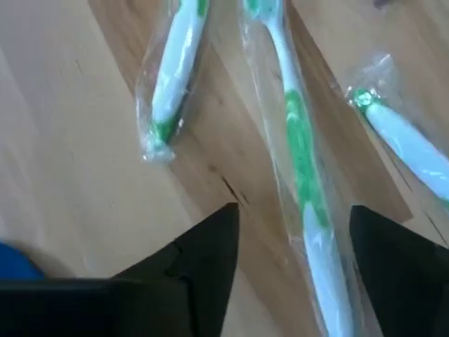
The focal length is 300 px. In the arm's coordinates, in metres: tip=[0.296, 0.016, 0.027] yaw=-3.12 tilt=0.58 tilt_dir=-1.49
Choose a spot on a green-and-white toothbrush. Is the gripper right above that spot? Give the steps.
Green-and-white toothbrush: at (298, 140)
Where the gripper would land: (296, 227)
Offset right in the picture ≈ 0.002 m
Offset up in the picture ≈ 0.037 m
Picture right, in the arm's axes = (cos(yaw), sin(yaw)) = (cos(-3.12), sin(-3.12)) = (-1.000, -0.022)
Picture up, in the arm's axes = (-sin(yaw), cos(yaw)) = (0.022, -1.000)
Move = offset right × picture right + offset up × picture up = 0.002 × (-1.000, -0.022) + 0.037 × (0.022, -1.000) = (-0.001, -0.037) m
Goal = tip + move = (0.296, 0.016) + (-0.001, -0.037) = (0.295, -0.021) m
Distance to move = √((-0.001)² + (-0.037)²) = 0.037 m
Lined up (within 0.02 m)? 0.037 ≥ 0.02, so no
